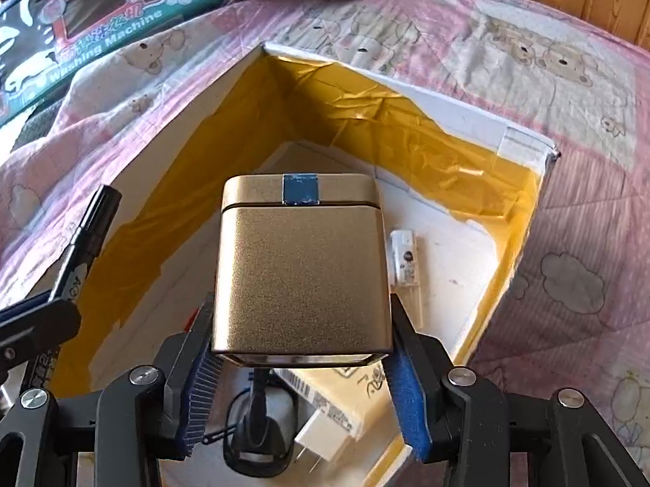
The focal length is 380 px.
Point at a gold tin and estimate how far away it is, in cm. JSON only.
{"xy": [301, 270], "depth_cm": 9.7}
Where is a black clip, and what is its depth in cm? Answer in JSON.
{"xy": [256, 438], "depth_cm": 21.4}
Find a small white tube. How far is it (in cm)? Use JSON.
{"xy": [405, 258], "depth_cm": 27.8}
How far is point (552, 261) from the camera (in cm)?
25.9
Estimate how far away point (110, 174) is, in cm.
41.2
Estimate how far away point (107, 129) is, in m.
0.445
